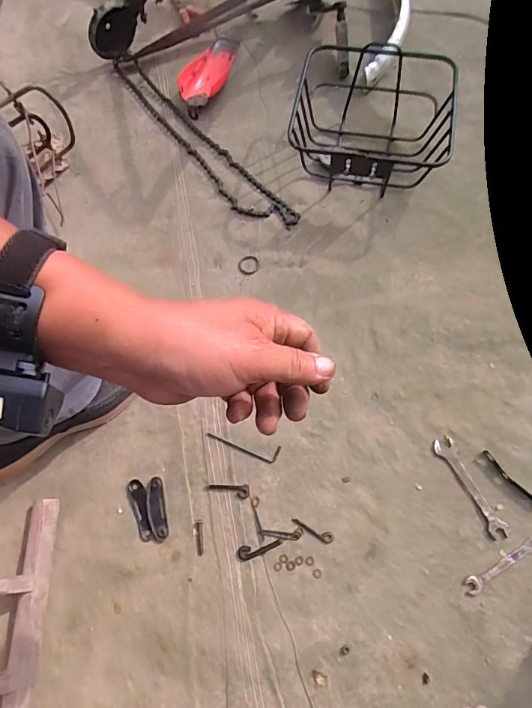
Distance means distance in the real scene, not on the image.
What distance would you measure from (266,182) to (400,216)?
24.6 centimetres

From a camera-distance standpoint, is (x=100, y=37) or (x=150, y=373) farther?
(x=100, y=37)

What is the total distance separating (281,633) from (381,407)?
1.120 feet

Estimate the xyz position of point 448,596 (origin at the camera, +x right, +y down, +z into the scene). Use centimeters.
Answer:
(24.4, 32.5, 57.4)

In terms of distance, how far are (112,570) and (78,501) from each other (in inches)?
4.29

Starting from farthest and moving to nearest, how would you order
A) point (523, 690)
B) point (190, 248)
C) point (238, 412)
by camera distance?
point (190, 248)
point (523, 690)
point (238, 412)

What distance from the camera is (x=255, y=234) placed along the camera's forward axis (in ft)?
2.492

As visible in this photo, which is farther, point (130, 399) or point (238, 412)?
point (130, 399)

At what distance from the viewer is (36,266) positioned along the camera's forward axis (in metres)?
0.231

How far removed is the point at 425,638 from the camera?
56.7 cm

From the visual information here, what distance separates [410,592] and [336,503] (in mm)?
149

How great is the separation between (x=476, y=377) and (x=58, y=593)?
0.688 metres

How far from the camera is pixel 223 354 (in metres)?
0.245

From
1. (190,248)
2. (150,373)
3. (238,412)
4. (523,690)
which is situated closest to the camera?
(150,373)

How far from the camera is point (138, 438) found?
65.1 centimetres

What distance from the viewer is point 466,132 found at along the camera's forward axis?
78.6cm

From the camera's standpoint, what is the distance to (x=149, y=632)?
0.581 meters

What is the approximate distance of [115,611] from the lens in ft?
1.917

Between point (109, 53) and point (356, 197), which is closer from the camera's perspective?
point (356, 197)

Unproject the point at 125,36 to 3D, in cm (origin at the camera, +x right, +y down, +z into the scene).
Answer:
(-27.2, -61.6, 83.2)

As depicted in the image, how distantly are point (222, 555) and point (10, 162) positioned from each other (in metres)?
0.530

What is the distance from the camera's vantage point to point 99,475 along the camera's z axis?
641 mm

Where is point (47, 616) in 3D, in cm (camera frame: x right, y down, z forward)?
(-29.9, 36.0, 58.9)
